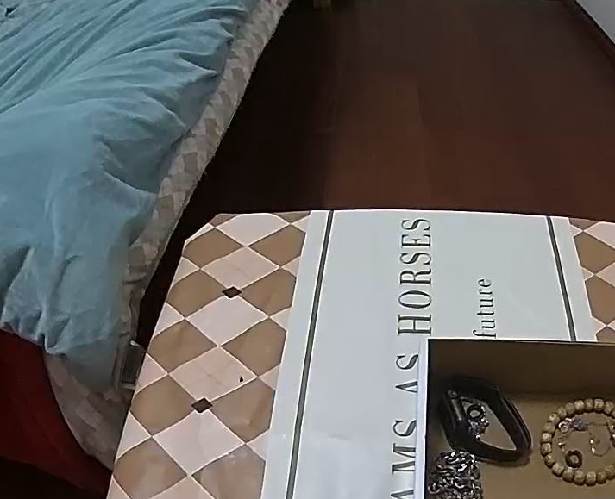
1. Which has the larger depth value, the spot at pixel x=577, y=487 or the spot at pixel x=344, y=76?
The spot at pixel x=344, y=76
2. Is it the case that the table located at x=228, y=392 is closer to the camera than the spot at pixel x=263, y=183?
Yes
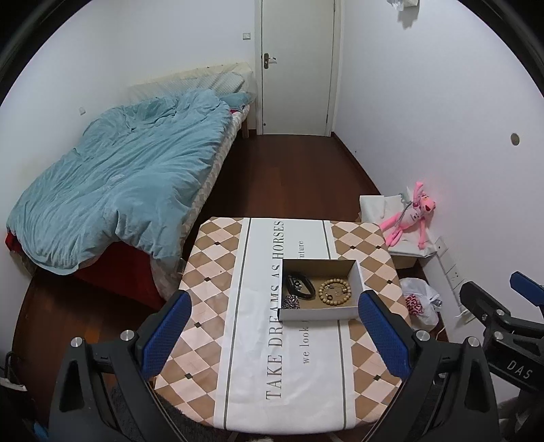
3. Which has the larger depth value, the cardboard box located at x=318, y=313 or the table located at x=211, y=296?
The table
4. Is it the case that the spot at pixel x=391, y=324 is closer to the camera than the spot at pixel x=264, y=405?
Yes
